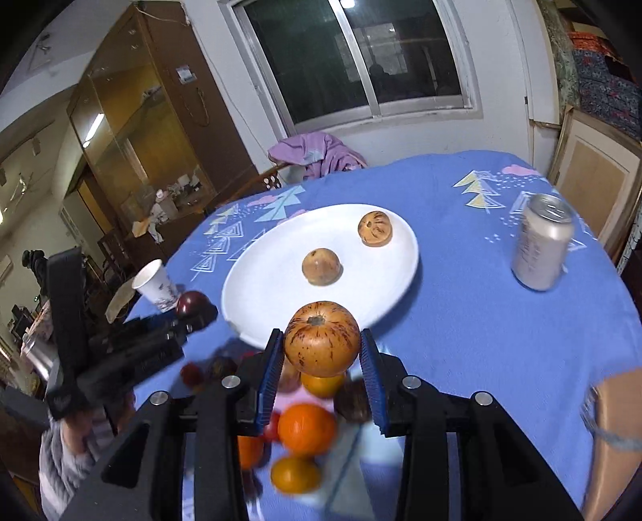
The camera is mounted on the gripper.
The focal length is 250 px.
Of the speckled tan-orange fruit @ x=322, y=342 or the paper cup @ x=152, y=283, which one would someone be wrong to call the one on the right in this photo?
A. the paper cup
B. the speckled tan-orange fruit
A. the paper cup

After mirroring the image left-to-right, would the speckled tan-orange fruit @ x=322, y=342 sit to the right or left of the paper cup?
A. right
B. left
B. left

